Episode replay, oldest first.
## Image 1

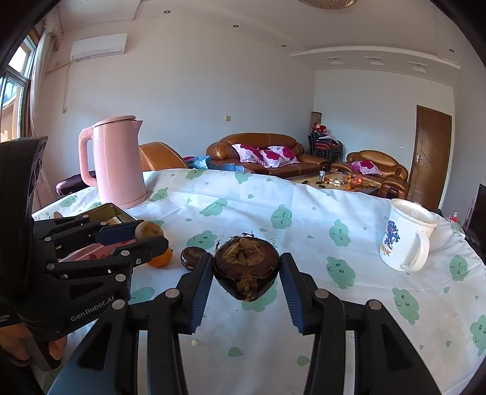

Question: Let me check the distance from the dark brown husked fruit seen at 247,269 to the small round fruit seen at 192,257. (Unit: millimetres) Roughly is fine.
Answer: 143

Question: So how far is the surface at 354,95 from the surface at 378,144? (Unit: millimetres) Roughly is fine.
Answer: 1254

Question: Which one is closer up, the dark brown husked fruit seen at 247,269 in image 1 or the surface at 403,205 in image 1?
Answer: dark brown husked fruit seen at 247,269 in image 1

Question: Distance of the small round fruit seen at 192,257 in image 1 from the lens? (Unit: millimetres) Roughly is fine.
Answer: 226

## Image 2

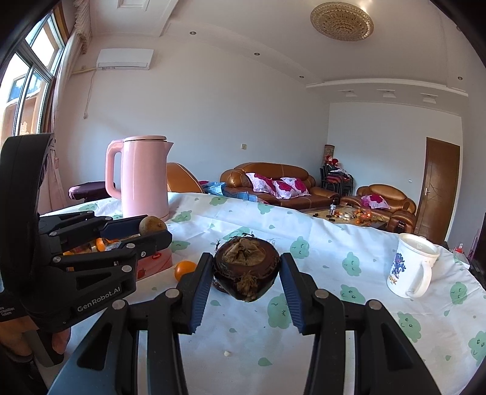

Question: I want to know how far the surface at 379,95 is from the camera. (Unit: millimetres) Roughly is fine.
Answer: 2658

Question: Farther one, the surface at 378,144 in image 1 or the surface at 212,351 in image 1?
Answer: surface at 378,144 in image 1

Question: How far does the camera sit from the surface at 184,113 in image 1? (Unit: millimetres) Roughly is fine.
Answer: 2320

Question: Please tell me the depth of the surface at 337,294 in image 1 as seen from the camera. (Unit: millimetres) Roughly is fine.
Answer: 190

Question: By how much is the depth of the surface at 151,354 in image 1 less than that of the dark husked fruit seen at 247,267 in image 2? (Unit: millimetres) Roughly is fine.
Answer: 65

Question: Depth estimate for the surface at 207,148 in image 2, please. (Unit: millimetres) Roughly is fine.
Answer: 2663

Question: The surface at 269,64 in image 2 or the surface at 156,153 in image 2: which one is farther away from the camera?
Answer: surface at 269,64 in image 2

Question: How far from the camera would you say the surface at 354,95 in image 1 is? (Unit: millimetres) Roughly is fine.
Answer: 3088

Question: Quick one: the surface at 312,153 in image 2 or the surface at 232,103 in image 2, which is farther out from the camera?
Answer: surface at 312,153 in image 2

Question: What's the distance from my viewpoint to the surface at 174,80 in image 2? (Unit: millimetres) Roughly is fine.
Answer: 2047

